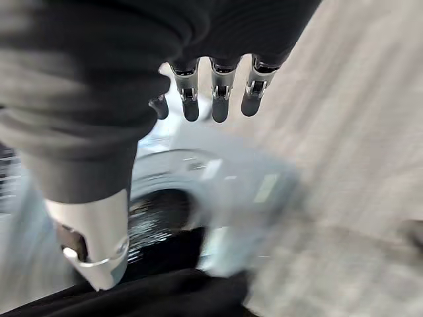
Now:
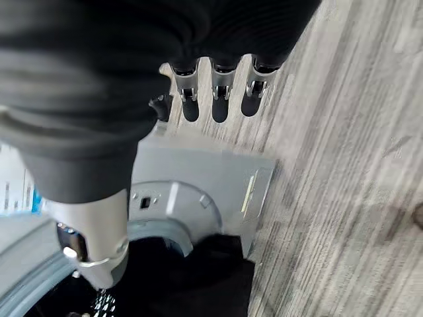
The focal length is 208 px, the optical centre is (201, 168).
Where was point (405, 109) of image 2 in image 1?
out of view
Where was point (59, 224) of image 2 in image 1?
on the gripper
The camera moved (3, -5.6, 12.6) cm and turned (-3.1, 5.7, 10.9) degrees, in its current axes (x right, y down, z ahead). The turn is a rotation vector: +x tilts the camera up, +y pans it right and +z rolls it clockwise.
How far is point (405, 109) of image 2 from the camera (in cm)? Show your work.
Match in image 1: out of view, so can't triangulate
Estimated depth ≈ 38.6 cm
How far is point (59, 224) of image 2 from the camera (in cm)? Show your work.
Match in image 1: it moves with the camera, so can't triangulate
Estimated depth ≈ 6.8 cm
